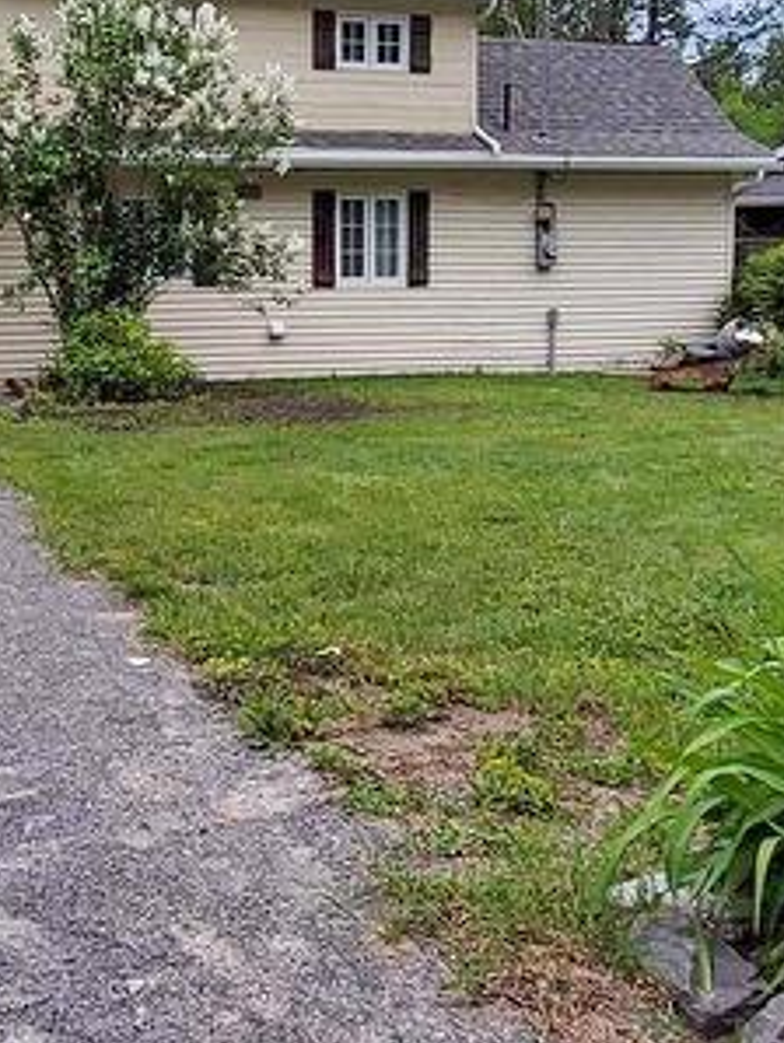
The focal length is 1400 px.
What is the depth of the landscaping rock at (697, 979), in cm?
259.0
